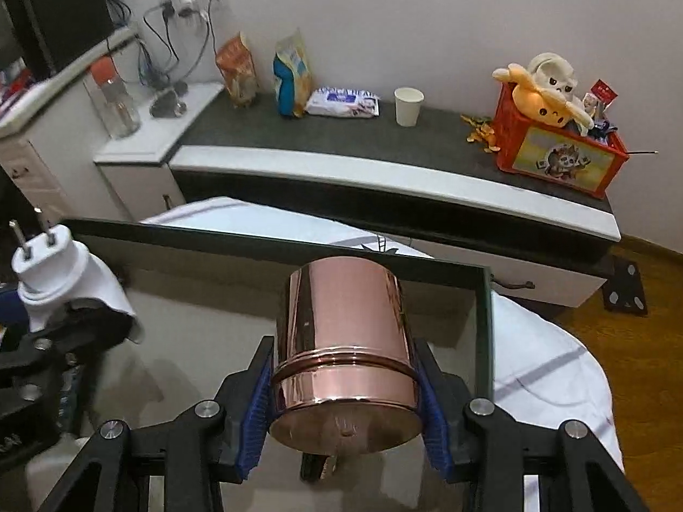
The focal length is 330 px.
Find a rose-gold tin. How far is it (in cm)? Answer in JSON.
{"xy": [346, 391], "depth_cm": 7.9}
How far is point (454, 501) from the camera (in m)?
0.112
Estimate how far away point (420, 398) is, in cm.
8.8
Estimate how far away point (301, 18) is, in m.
0.718
